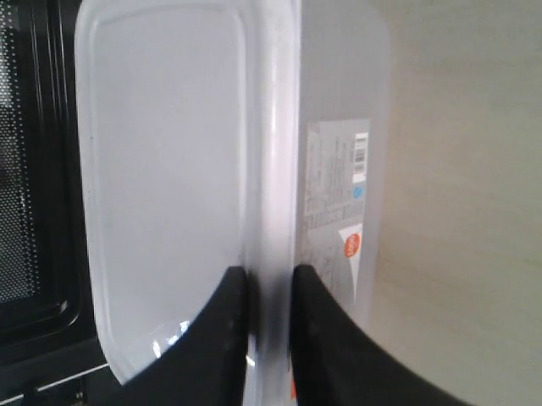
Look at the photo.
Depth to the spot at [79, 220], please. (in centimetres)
32.0 centimetres.
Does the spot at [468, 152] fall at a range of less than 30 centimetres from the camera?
Yes.
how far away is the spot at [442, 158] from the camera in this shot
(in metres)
0.139 metres.
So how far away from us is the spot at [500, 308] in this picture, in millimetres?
128 millimetres.
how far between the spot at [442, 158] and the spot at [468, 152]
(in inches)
0.4 inches.
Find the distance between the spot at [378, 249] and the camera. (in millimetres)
164 millimetres.
